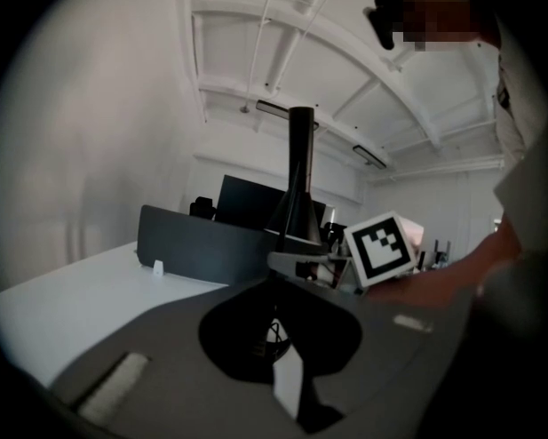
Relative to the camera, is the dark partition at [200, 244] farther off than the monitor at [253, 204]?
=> No
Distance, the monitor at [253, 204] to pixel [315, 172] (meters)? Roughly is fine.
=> 3.6 m
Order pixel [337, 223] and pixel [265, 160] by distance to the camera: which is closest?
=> Pixel [265, 160]
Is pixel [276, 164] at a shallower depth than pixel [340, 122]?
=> No
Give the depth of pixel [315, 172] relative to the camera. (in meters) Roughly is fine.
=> 3.8 m
